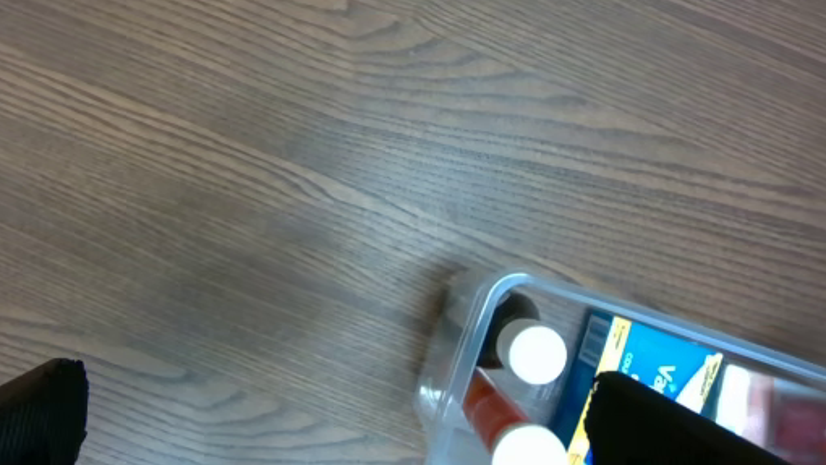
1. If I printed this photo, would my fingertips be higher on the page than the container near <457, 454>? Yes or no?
Yes.
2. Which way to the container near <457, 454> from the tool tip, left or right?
right
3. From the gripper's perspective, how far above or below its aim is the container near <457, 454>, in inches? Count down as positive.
10.0
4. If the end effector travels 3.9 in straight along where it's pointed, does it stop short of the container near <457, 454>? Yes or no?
Yes.
